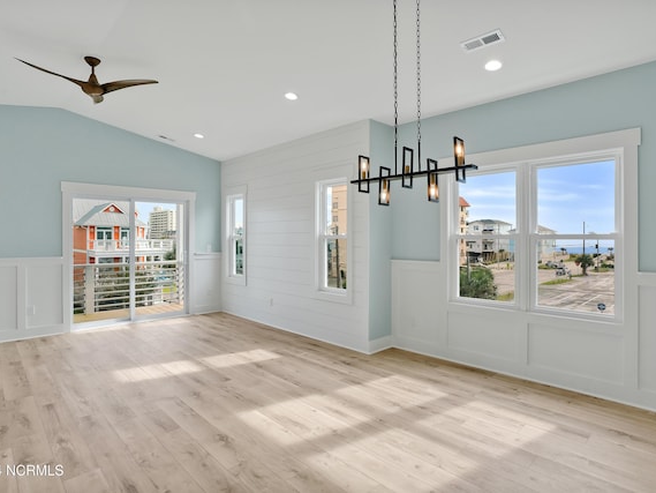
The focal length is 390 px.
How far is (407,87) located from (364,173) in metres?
1.43

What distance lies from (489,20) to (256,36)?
6.35 ft

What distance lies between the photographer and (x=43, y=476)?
2.38 metres

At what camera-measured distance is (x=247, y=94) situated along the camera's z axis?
468 cm

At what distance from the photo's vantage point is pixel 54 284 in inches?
233

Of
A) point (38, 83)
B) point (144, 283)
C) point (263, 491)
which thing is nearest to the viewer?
point (263, 491)

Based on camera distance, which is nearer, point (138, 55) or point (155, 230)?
point (138, 55)

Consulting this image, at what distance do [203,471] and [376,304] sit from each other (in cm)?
299

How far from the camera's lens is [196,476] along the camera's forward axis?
7.80ft

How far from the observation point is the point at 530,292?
4001 millimetres

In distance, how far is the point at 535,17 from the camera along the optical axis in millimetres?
2797

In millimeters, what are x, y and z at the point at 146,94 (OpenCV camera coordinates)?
(-2322, -1953, 5022)

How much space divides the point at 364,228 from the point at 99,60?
11.4 feet

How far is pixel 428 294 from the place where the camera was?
15.7ft

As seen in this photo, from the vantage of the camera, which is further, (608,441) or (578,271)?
(578,271)

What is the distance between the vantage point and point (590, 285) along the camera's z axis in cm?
368

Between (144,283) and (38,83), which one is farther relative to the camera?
(144,283)

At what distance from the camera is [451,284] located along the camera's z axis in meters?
4.63

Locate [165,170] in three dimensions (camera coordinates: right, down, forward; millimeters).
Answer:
(-2915, -1365, 7019)

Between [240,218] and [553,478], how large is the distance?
625 centimetres

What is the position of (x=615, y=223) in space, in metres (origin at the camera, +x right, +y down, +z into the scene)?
(2.58, -0.21, 3.51)

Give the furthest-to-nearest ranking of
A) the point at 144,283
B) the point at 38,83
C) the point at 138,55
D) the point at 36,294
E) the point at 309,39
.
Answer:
the point at 144,283 > the point at 36,294 > the point at 38,83 > the point at 138,55 > the point at 309,39

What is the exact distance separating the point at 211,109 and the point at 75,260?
131 inches
